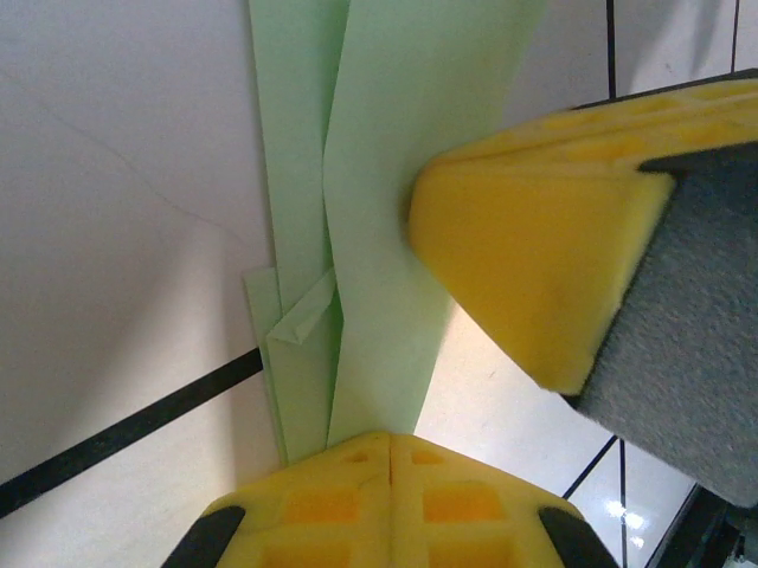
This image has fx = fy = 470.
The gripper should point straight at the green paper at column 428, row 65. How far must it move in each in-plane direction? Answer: 0.008 m to the right / 0.071 m up
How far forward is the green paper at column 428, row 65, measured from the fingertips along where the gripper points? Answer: ~0.026 m
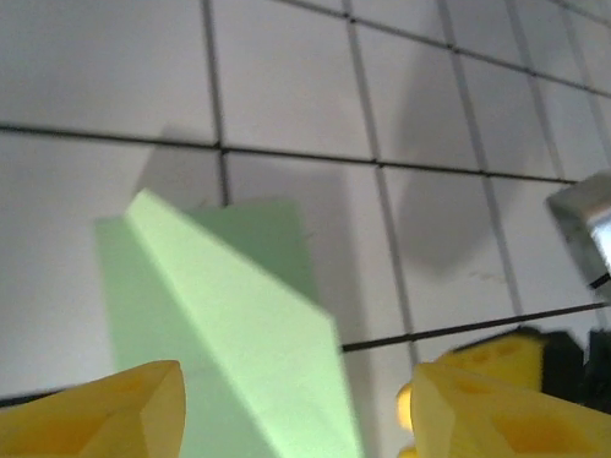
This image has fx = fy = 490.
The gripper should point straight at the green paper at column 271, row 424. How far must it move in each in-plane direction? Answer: 0.010 m to the left / 0.101 m down
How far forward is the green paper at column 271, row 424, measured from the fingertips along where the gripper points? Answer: ~0.075 m
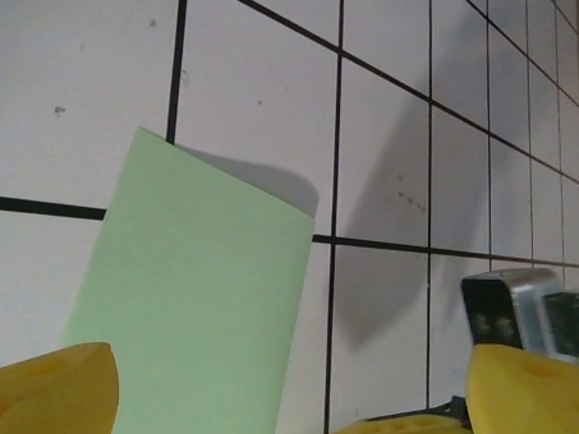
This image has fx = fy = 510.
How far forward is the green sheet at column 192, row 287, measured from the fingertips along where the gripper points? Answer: ~0.085 m
